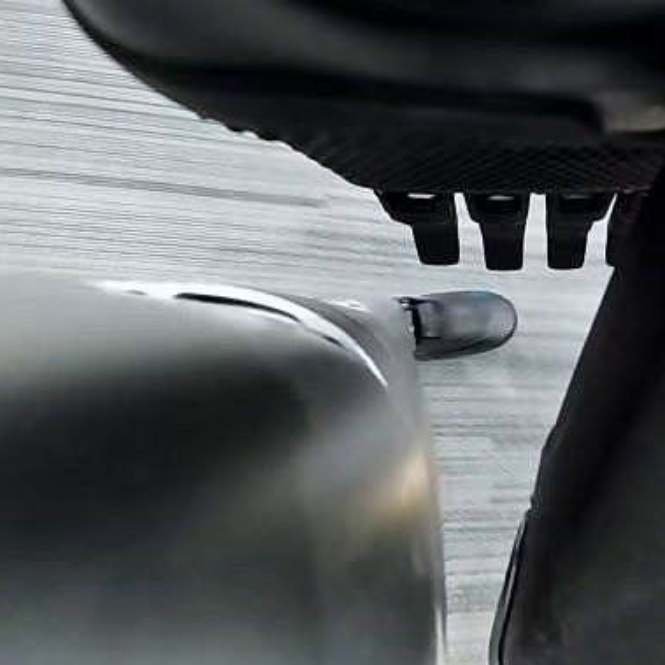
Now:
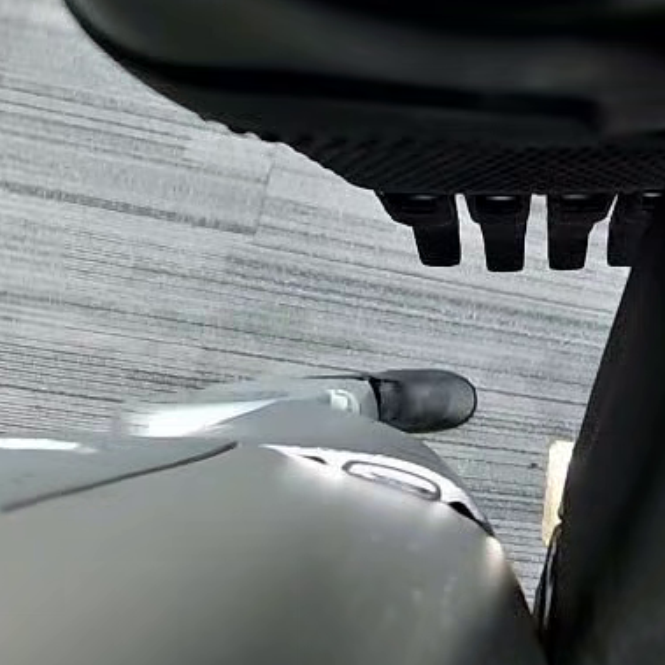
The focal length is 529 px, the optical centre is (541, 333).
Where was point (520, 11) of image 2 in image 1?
on the gripper
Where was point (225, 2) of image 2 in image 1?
on the gripper
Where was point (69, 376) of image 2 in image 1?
hidden
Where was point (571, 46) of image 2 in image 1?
on the gripper
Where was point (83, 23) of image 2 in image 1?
on the gripper
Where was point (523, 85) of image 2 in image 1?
on the gripper
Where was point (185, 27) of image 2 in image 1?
on the gripper
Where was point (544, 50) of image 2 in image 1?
on the gripper
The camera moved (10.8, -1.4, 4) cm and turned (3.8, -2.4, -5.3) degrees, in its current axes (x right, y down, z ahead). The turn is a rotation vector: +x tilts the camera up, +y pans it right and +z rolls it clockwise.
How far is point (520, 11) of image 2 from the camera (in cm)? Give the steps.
Match in image 1: it moves with the camera, so can't triangulate
Depth by eye ≈ 4.2 cm
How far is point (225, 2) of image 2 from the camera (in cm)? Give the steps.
Match in image 1: it moves with the camera, so can't triangulate
Depth by eye ≈ 4.3 cm
